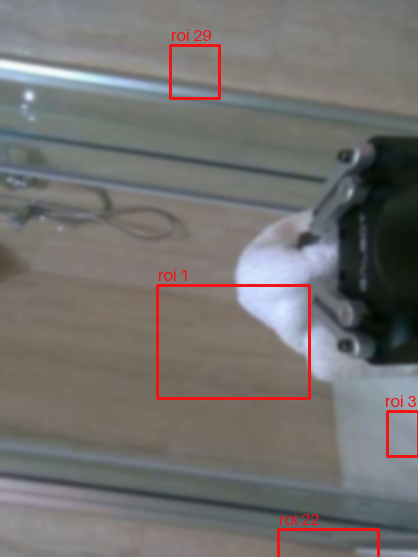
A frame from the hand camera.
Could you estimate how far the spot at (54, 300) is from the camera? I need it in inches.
51.1 in
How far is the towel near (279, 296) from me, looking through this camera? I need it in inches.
7.0 in
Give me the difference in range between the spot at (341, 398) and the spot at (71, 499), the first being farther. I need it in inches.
10.8 in
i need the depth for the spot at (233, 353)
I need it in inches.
47.2 in
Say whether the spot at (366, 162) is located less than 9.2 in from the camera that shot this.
yes
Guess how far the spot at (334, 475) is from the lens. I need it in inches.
36.8 in
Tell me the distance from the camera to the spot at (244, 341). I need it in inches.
48.9 in
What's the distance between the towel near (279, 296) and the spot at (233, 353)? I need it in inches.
42.3 in
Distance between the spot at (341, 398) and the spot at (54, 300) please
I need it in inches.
40.2 in
